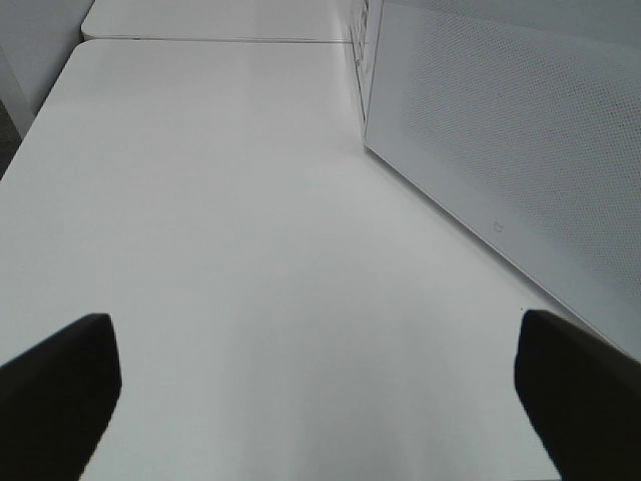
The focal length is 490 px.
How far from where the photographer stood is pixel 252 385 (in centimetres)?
34.6

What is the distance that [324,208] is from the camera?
46.6cm

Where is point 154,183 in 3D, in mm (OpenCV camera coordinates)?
(-160, -34, 483)

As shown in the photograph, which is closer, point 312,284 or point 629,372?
point 629,372

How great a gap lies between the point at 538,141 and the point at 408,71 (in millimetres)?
136

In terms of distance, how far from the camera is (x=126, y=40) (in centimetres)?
66.4

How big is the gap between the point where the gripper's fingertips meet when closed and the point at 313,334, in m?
0.260

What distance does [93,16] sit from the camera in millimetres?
702

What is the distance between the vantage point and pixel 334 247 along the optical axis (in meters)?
0.435

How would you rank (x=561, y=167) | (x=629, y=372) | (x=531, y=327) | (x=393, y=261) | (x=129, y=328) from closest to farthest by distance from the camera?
(x=629, y=372)
(x=531, y=327)
(x=561, y=167)
(x=129, y=328)
(x=393, y=261)

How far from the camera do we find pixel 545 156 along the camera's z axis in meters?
0.348

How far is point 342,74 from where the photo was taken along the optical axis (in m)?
0.621

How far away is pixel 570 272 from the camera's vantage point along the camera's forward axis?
378mm

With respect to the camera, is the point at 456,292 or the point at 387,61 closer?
the point at 456,292

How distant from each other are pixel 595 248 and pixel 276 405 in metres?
0.244

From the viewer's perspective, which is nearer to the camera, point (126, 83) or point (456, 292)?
point (456, 292)

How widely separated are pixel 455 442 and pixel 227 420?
150mm

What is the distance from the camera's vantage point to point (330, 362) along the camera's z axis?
0.360 metres

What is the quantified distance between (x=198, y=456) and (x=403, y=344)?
160 millimetres

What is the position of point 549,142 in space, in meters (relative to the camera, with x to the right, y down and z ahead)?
(0.157, -0.052, 0.340)

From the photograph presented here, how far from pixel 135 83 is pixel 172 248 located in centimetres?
26.8

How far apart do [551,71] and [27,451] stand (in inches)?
13.13

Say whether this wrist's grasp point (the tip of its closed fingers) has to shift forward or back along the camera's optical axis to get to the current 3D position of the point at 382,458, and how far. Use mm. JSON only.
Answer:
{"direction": "forward", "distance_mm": 196}

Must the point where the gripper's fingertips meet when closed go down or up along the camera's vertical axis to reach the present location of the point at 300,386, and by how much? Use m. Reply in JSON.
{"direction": "down", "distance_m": 0.086}

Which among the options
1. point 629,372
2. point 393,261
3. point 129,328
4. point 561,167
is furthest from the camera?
point 393,261

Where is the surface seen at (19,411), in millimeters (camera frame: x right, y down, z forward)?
(-50, 32, 83)

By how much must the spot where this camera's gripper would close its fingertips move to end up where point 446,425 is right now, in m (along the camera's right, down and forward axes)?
(0.085, 0.106, 0.212)
